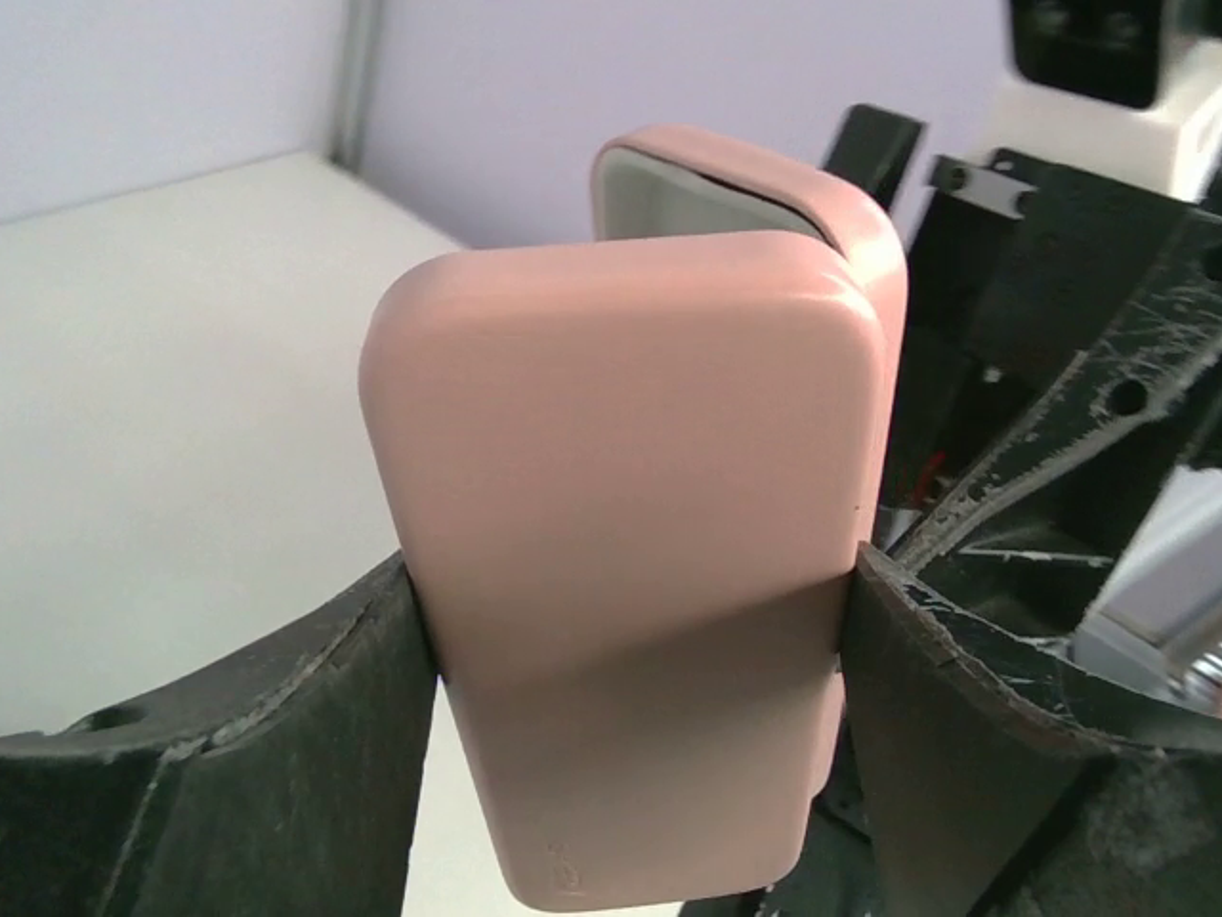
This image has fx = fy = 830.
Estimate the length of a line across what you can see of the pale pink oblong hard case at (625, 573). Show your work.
Actual size ≈ 6.4 cm
Endpoints: (418, 589), (852, 557)
Apparent size = √((852 - 418)² + (589 - 557)²) = 435 px
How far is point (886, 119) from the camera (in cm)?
22.1
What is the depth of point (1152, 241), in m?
0.184
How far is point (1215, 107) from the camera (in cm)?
19.3
